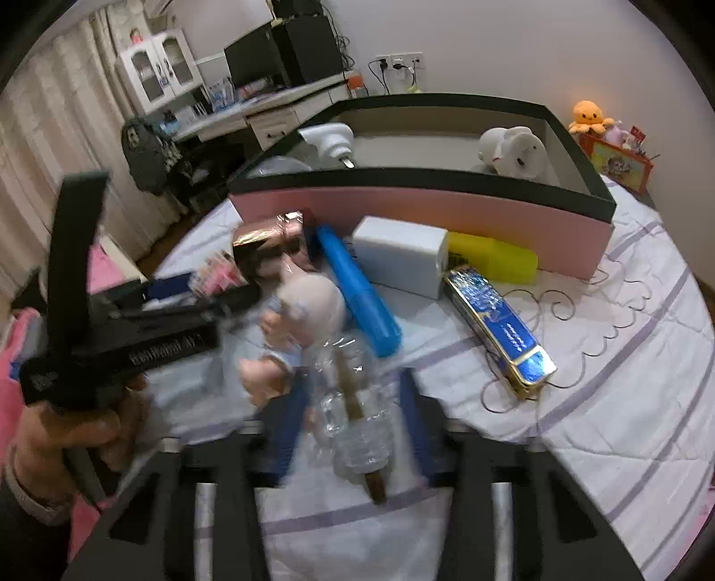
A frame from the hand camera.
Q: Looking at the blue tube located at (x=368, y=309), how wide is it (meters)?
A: 0.015
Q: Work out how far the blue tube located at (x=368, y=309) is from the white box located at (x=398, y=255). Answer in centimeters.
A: 3.2
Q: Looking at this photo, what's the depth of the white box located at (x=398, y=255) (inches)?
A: 5.5
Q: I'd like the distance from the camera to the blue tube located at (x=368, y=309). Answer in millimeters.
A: 136
